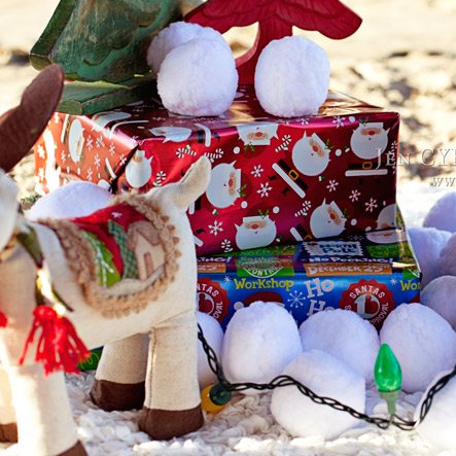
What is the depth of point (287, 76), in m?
2.219
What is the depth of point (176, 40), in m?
2.294
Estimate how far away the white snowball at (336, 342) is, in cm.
210.7
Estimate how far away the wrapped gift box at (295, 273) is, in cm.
216.6
